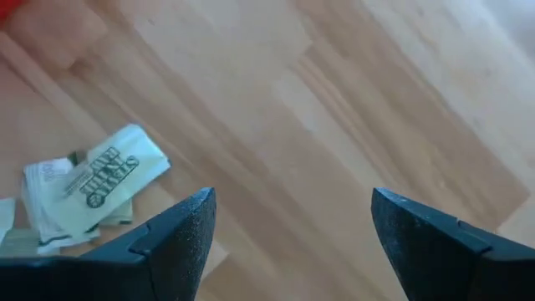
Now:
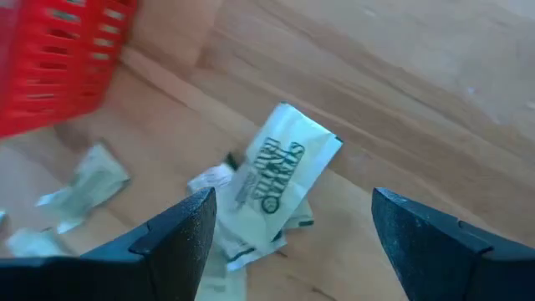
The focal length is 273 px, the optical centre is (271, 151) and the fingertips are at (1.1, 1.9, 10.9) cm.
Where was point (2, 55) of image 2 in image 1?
out of view
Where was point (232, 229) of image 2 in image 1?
[52, 215]
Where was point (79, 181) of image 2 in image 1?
out of view
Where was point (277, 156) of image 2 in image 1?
[114, 163]
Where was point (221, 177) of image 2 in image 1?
[58, 169]
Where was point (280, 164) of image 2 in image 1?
[115, 170]
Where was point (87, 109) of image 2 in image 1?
out of view
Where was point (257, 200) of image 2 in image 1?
[84, 194]
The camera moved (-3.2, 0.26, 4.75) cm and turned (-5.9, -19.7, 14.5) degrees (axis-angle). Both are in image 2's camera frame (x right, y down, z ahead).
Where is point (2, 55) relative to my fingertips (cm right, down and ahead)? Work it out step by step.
In image 1: out of view, so can't triangulate
Depth by eye ≈ 9.2 cm
Right of the camera = (x − centre x) × depth ÷ focal length = (2 − 271) × 9.2 ÷ 273 = -9.1 cm
Down from the camera = (y − centre y) × depth ÷ focal length = (55 − 151) × 9.2 ÷ 273 = -3.2 cm
From the fingertips = (right, down, depth) − fingertips = (-9.1, -3.2, 9.2) − (1.1, 1.9, 10.9) = (-10.2, -5.1, -1.7) cm
Between the fingers? no
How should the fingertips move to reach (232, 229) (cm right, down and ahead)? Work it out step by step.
In image 1: (52, 215)
Lens distortion: small
Corrected for the turn = (52, 215) rotated by (5.9, 19.7, -14.5) degrees = (193, 210)
Disparity in x = 193 − 232 = -39 px
Pixels from centre = 193 − 271 = -78 px
Depth = (focal length × move right − pixels from centre × move ahead) ÷ disparity = (273 × (-3.2) − (-78) × 4.75) ÷ (-39) = (-873.6 − (-370.5)) ÷ (-39) = -503.1 ÷ (-39) = 12.9 cm
Right of the camera = (x − centre x) × depth ÷ focal length = (232 − 271) × 12.9 ÷ 273 = -1.8 cm
Down from the camera = (y − centre y) × depth ÷ focal length = (229 − 151) × 12.9 ÷ 273 = 3.7 cm
From the fingertips = (right, down, depth) − fingertips = (-1.8, 3.7, 12.9) − (1.1, 1.9, 10.9) = (-2.9, 1.8, 2.0) cm
Between the fingers? no
